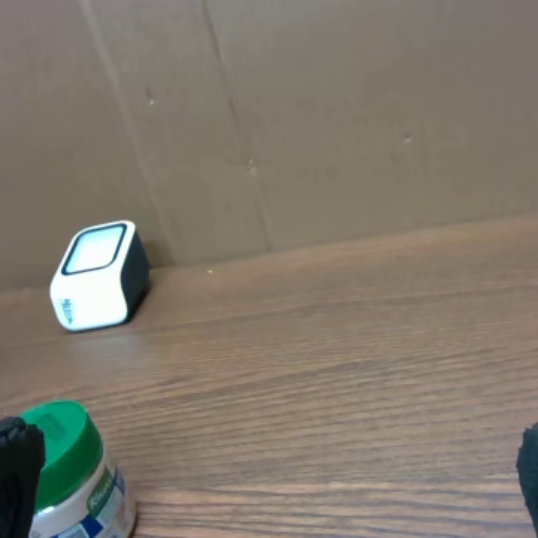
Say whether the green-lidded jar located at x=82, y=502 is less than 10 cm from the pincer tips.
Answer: no
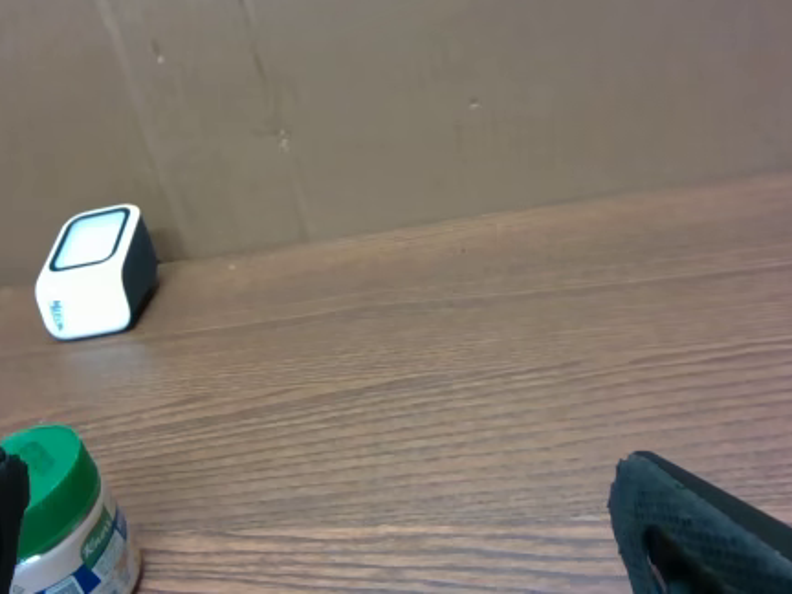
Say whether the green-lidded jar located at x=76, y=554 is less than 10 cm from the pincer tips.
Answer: no
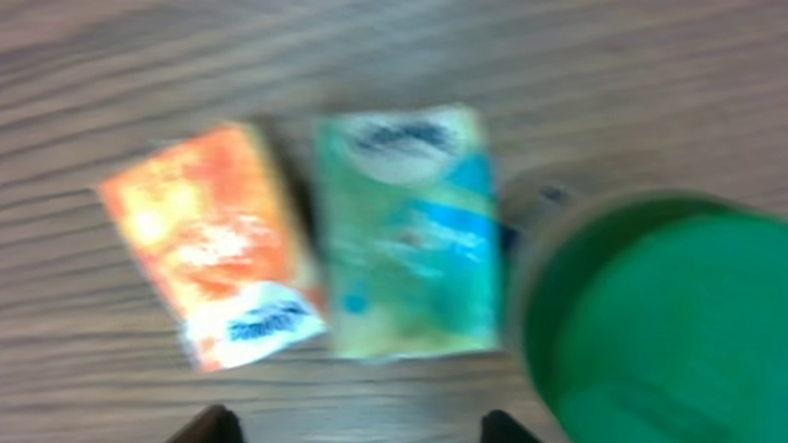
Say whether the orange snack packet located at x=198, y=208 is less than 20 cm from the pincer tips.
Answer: yes
